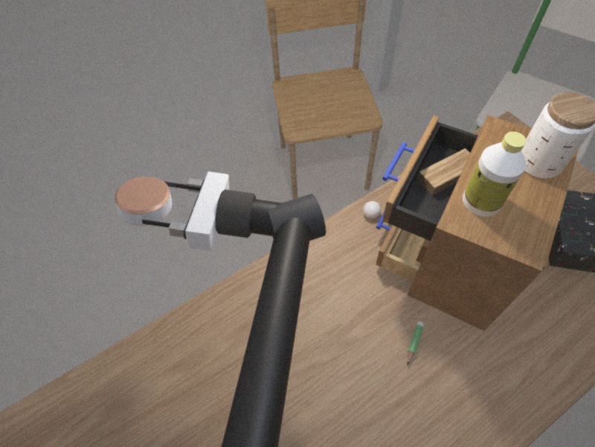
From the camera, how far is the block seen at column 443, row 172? 877 mm.
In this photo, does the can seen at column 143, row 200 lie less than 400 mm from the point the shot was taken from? No.
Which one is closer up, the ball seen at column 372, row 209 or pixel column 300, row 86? The ball seen at column 372, row 209.
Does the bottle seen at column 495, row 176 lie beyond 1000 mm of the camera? No.
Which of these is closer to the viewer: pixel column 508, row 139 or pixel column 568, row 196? Pixel column 508, row 139.
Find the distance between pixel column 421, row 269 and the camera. 863 mm.
